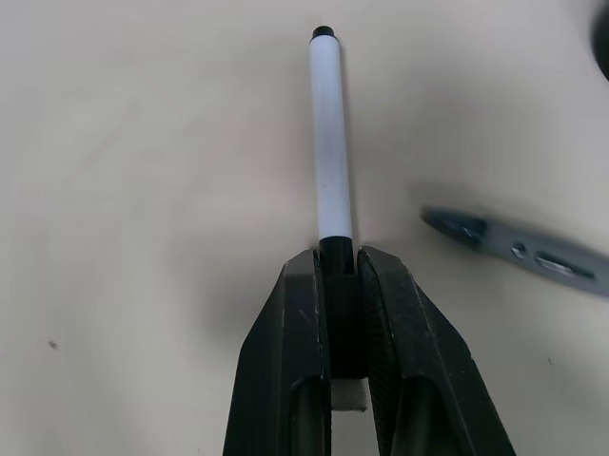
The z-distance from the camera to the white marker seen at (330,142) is 10.4 centimetres.
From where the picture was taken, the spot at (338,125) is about 10.5 centimetres away.
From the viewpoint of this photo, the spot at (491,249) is 10.2 centimetres away.
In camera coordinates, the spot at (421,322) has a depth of 6.6 centimetres.
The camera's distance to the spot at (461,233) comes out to 10.3 centimetres.
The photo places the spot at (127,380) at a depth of 10.5 centimetres.
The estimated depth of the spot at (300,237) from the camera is 11.1 centimetres.
